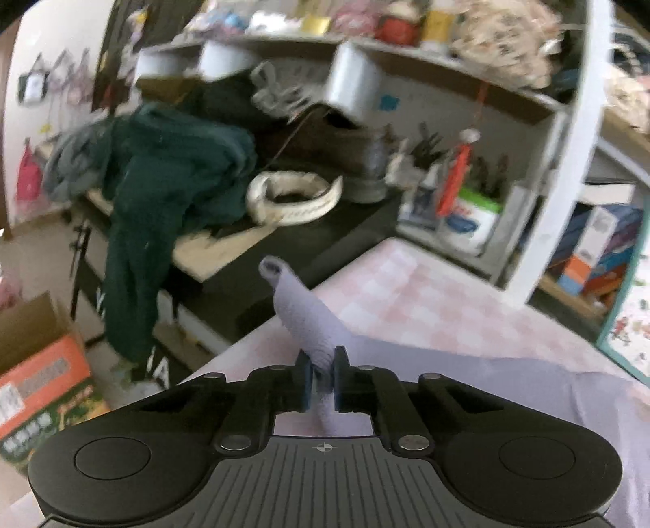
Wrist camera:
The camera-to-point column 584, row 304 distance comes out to 35.4cm.
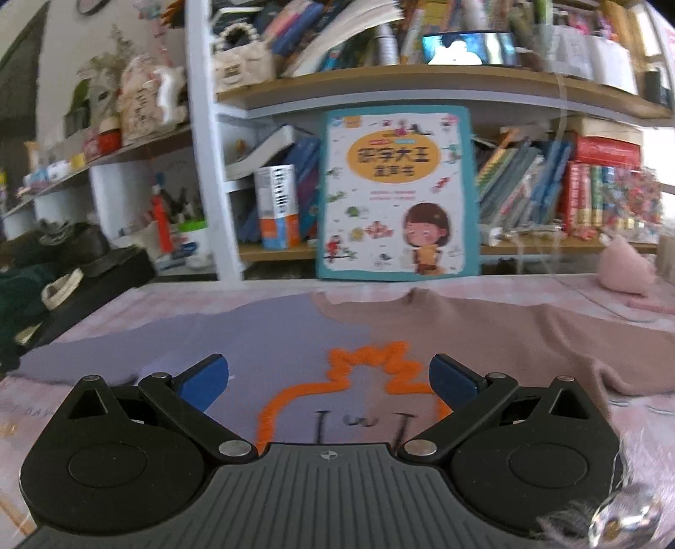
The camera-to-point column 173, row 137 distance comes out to 56.5cm.
